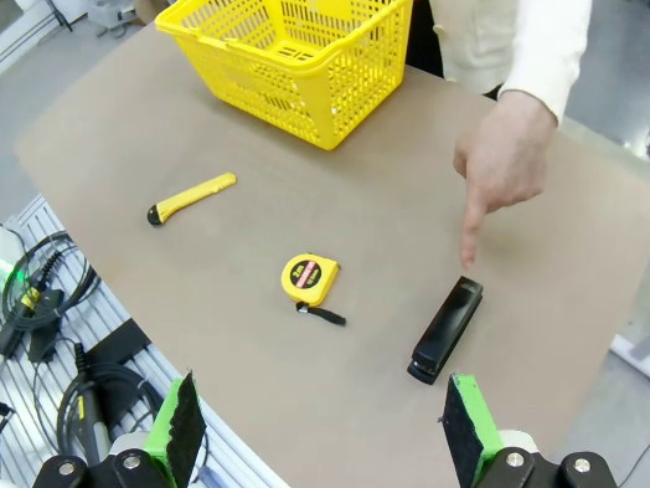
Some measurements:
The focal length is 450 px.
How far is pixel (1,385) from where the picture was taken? Pixel (1,385) sits about 711 millimetres away.
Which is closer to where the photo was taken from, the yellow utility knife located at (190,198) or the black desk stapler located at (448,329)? The closer one is the black desk stapler.
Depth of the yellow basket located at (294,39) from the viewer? Approximately 797 millimetres.
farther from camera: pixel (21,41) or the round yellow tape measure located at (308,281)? It would be pixel (21,41).
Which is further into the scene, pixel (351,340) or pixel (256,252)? It would be pixel (256,252).
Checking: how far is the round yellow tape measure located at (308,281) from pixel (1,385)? roughly 700 millimetres
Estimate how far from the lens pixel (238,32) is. Somewhere near 736 millimetres.
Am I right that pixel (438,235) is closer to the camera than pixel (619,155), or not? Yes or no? yes
